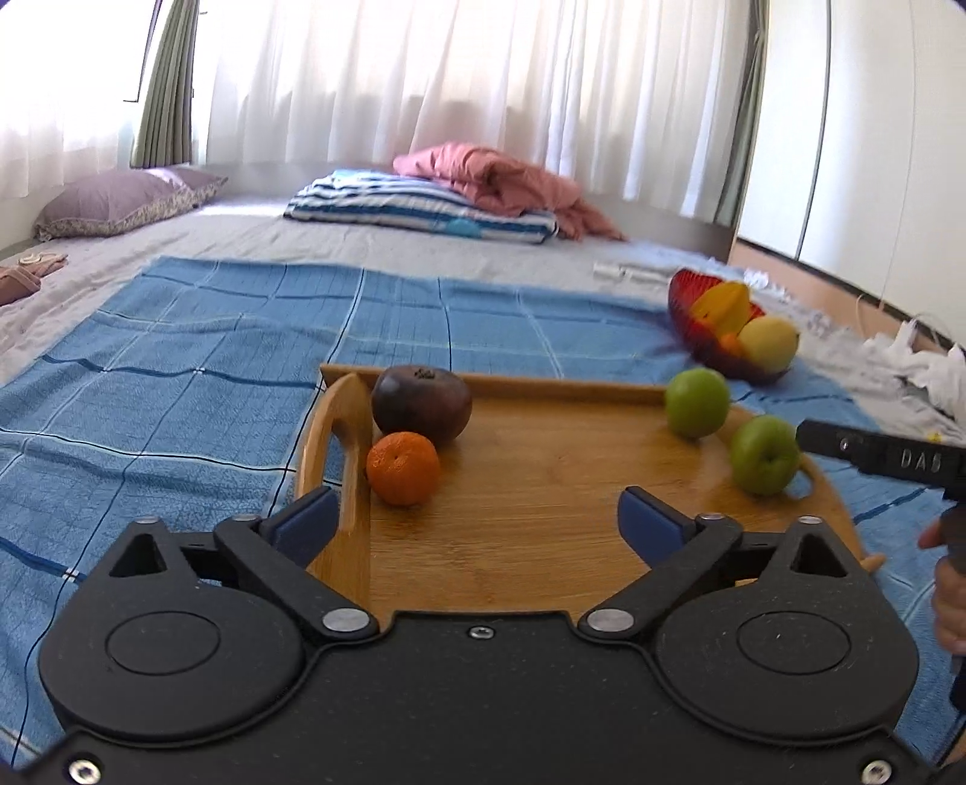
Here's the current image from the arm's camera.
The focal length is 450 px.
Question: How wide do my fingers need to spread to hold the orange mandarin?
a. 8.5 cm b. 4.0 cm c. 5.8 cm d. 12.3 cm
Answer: b

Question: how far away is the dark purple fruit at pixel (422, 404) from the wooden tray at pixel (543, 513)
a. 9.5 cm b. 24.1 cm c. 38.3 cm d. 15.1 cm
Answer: a

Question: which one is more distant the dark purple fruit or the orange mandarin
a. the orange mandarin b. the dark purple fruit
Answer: b

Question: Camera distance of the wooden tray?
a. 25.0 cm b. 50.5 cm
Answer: a

